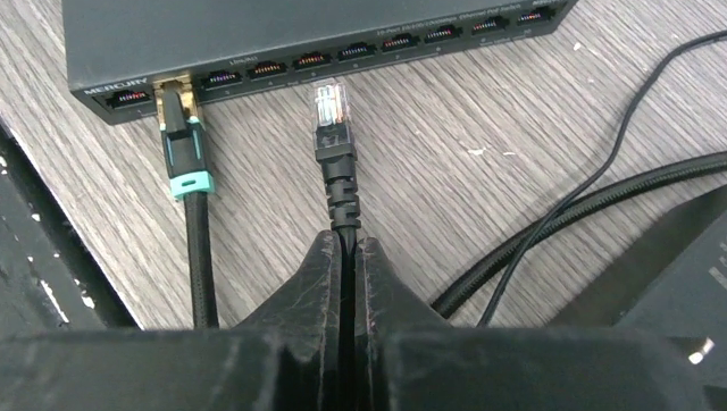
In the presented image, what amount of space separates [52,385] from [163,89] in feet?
0.416

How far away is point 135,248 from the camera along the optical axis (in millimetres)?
151

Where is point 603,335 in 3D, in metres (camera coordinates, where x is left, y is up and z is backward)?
(-0.017, -0.009, -0.035)

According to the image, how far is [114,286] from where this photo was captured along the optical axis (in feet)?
0.486

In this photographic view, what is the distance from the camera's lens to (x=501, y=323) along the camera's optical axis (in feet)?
0.487

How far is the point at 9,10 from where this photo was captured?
0.170m

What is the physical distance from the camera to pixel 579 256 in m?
0.154

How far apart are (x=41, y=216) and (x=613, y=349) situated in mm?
168

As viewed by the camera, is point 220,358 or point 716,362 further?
point 716,362

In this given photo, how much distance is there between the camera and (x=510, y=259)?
15.2 centimetres

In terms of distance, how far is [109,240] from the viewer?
0.496 feet

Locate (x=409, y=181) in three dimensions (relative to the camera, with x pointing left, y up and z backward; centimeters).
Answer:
(-1.5, 0.8, -15.9)

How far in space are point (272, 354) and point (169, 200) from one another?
131mm

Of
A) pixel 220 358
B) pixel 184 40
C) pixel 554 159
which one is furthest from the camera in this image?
pixel 554 159

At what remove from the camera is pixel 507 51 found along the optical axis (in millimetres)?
171

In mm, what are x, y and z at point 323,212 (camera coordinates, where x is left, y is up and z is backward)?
(13, -2, -155)

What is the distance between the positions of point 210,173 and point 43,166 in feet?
0.188

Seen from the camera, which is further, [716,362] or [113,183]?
[113,183]

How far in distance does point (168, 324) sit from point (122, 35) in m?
0.086

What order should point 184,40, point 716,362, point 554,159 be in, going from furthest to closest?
point 554,159 > point 184,40 > point 716,362

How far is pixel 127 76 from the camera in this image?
138 millimetres

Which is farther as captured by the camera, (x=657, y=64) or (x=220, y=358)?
(x=657, y=64)
